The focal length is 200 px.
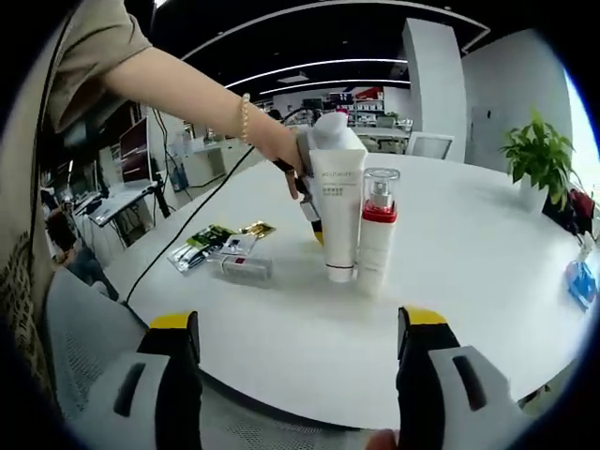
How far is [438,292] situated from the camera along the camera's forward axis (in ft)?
0.725

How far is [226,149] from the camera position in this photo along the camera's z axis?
2772 mm

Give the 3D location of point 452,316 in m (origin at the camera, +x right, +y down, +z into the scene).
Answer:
(0.204, 0.121, 0.181)

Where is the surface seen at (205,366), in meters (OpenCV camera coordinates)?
(-0.112, 0.171, 0.175)

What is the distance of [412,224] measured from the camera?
0.378m

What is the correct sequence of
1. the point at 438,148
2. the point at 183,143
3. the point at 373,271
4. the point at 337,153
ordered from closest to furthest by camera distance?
the point at 337,153 → the point at 373,271 → the point at 438,148 → the point at 183,143

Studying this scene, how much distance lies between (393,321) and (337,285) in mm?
99

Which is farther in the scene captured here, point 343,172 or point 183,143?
point 183,143

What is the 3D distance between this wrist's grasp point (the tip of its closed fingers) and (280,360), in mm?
117

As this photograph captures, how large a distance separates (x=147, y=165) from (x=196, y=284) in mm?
486

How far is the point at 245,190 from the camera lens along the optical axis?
0.696 meters

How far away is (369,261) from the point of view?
0.220m

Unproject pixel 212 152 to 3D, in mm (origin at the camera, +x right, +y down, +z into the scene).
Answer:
(-1662, -1407, 3390)

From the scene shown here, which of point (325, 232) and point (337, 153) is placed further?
point (325, 232)

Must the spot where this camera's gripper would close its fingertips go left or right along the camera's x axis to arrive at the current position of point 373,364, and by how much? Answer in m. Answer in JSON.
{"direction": "right", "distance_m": 0.070}

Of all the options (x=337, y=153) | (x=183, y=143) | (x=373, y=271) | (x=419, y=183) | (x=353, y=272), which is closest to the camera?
(x=337, y=153)

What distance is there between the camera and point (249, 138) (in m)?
0.242

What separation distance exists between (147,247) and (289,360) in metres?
0.489

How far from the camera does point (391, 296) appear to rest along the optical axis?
238mm

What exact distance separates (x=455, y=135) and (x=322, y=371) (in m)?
2.895

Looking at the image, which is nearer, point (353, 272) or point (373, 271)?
point (373, 271)

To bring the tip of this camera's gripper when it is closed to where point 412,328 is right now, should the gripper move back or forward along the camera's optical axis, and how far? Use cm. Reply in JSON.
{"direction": "back", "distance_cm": 5.2}

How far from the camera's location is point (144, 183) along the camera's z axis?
0.535 metres

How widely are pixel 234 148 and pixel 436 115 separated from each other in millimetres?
2859

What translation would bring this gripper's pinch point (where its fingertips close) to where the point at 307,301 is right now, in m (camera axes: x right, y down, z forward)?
(0.001, 0.050, 0.130)

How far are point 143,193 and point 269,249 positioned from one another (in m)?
0.490

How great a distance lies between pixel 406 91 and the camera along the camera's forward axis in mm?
4104
